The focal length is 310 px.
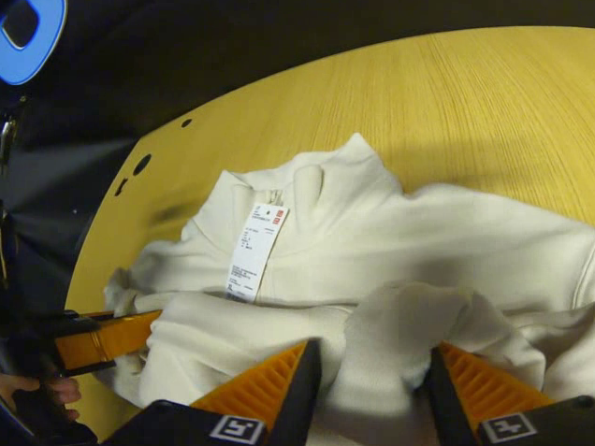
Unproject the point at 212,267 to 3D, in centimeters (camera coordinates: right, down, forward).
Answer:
(-8.5, 4.9, 28.5)

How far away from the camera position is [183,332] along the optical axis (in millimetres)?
168

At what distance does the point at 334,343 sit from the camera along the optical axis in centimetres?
14.5

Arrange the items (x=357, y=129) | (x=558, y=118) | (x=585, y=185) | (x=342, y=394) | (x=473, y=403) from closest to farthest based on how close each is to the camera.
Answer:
(x=473, y=403) → (x=342, y=394) → (x=585, y=185) → (x=558, y=118) → (x=357, y=129)

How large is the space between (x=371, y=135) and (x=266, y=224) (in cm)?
14.4

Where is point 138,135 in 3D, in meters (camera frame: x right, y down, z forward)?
(-0.377, -0.218, 0.595)

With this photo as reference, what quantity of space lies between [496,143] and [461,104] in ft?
0.24

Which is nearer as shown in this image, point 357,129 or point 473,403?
point 473,403

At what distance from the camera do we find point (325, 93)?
36.5 cm

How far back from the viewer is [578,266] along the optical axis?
107 mm

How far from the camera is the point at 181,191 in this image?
16.38 inches

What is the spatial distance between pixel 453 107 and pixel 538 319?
237 millimetres

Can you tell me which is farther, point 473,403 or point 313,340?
point 313,340

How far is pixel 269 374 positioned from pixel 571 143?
282mm

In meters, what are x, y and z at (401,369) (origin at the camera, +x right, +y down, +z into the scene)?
(0.041, 0.073, 0.110)

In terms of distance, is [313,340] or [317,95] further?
[317,95]

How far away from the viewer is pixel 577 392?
60 mm

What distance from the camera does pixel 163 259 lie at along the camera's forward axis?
0.33m

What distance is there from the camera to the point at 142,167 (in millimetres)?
572

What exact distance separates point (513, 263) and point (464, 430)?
126mm

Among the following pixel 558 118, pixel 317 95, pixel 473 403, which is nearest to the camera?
pixel 473 403

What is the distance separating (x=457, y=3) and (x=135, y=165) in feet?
2.29

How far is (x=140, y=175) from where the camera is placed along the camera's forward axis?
55.6cm
